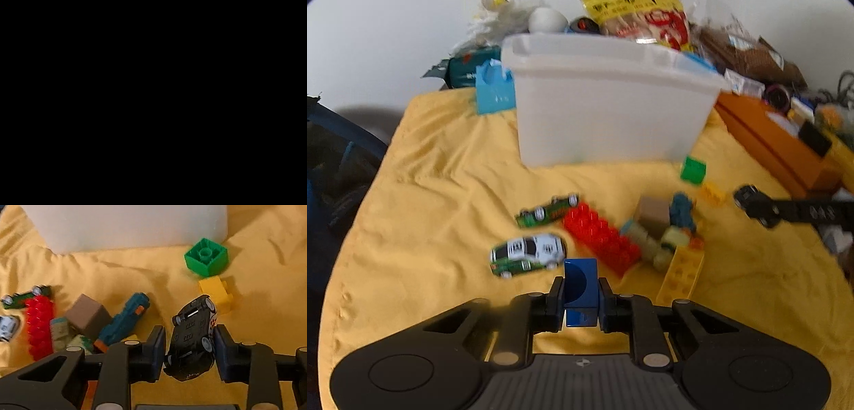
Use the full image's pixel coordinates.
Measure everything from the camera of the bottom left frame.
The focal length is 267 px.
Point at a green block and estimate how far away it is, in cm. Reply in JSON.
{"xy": [206, 256], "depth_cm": 25.8}
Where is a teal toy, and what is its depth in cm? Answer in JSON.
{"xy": [124, 319], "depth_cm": 22.2}
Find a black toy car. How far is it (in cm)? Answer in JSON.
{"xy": [194, 315], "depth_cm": 14.3}
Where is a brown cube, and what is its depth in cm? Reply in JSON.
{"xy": [86, 315], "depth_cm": 22.1}
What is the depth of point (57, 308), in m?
0.263
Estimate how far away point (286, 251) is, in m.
0.265
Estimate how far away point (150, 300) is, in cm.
25.3
